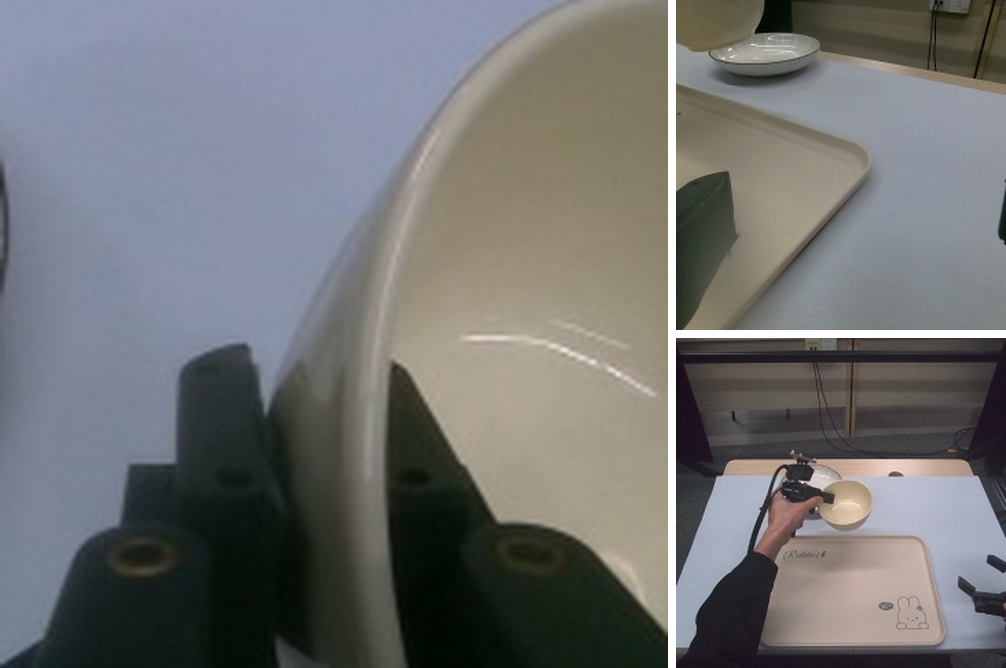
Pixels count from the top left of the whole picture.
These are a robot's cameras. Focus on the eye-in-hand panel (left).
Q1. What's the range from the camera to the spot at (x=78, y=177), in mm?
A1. 240 mm.

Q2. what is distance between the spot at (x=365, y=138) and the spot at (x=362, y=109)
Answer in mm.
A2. 12 mm.

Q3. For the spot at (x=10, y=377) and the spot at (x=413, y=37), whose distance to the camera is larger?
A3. The spot at (x=413, y=37).

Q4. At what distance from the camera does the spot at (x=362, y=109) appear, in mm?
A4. 309 mm.

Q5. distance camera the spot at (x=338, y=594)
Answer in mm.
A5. 72 mm.

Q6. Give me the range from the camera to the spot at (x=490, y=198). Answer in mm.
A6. 120 mm.

